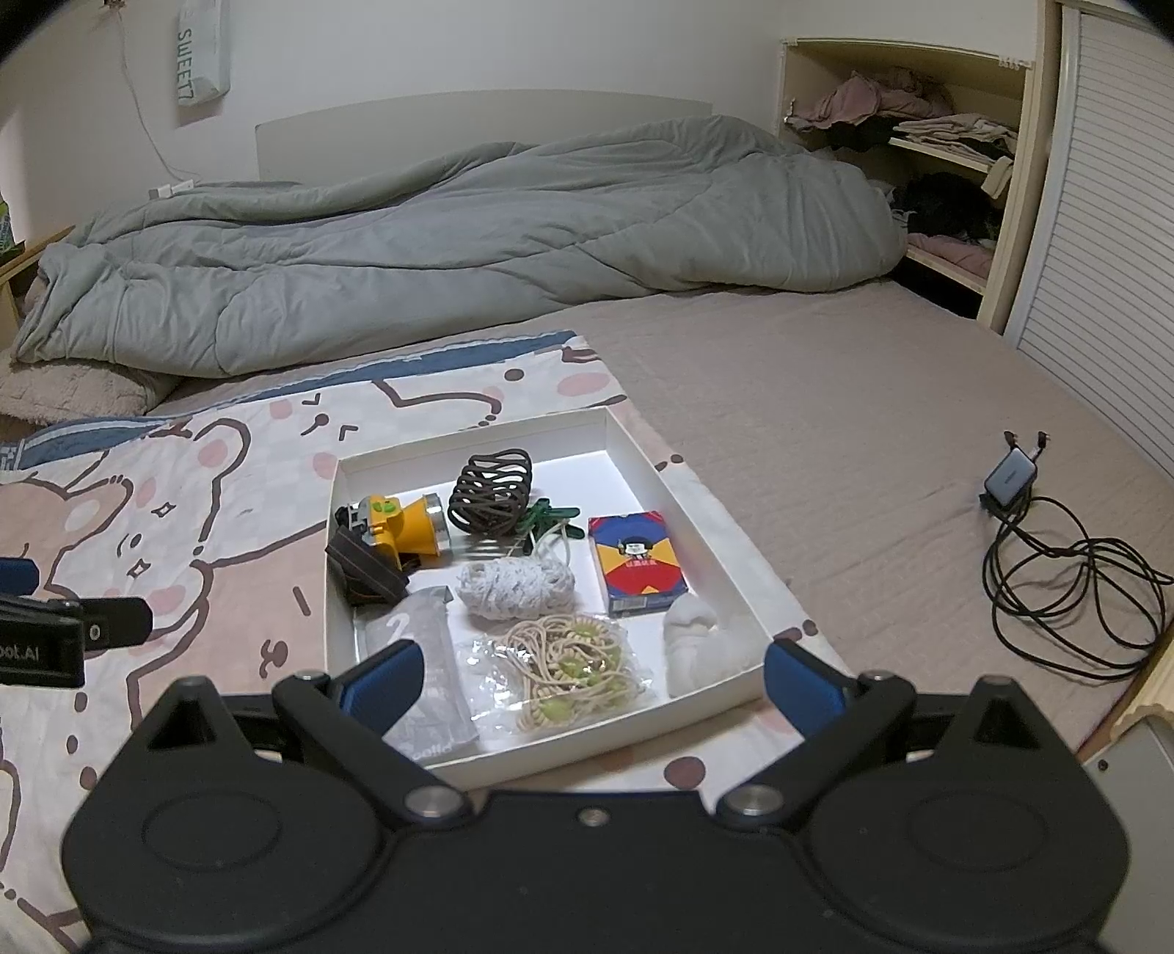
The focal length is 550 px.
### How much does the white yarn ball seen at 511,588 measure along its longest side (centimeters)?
8.2 cm

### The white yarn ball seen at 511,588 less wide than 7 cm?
yes

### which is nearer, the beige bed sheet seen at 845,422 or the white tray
the white tray

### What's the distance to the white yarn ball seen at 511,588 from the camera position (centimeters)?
36.5 cm

